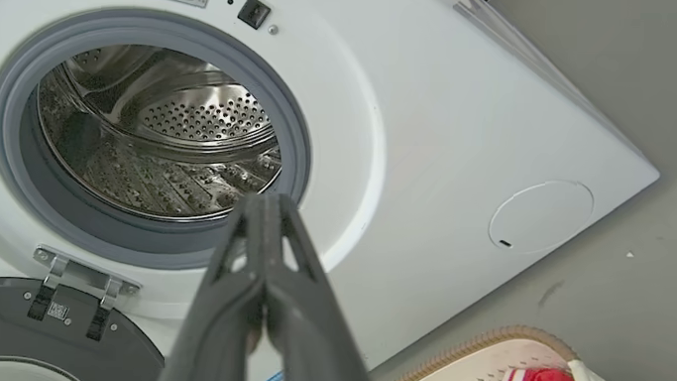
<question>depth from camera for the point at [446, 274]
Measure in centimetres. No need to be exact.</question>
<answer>65 cm</answer>
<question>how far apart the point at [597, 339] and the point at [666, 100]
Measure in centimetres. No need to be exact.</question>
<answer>30 cm</answer>
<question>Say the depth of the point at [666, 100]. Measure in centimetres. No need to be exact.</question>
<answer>65 cm</answer>
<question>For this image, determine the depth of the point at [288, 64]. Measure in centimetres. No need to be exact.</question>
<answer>45 cm</answer>
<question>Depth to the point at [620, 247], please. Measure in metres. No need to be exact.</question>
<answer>0.62 m</answer>
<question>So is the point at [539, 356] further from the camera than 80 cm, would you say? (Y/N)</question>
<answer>N</answer>
